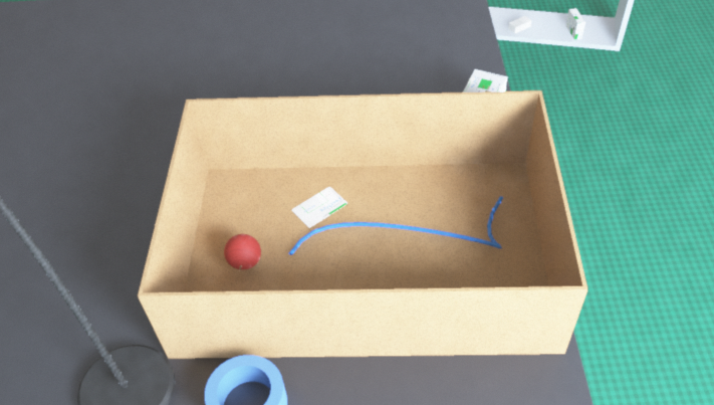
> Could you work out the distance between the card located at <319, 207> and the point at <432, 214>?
0.20 m
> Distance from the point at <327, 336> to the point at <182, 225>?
0.32 m
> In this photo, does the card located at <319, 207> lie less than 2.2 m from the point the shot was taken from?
yes
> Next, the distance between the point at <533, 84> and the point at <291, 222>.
1.48 m
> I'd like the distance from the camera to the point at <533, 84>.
2.48 m
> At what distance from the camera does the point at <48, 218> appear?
1.30 m
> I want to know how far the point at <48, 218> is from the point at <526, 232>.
0.84 m
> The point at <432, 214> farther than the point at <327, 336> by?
0.22 m
